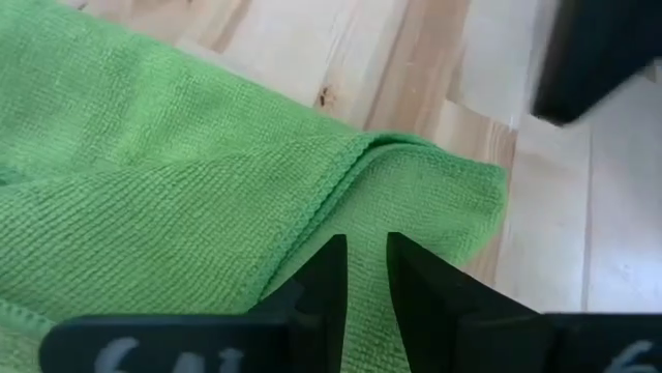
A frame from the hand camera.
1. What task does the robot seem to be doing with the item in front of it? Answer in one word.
Folding
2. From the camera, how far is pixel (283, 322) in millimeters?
34 mm from the camera.
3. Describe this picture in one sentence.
A green cloth with a folded edge lies on a light wooden surface, with black gripper fingers in front of it and another dark, blurry object at the upper right.
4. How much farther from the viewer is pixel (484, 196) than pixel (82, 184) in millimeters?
Around 37 mm, I think.
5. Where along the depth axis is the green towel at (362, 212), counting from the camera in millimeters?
It's roughly 130 mm from the lens.
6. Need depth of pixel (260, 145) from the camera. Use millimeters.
Around 136 mm.
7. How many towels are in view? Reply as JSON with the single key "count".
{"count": 1}
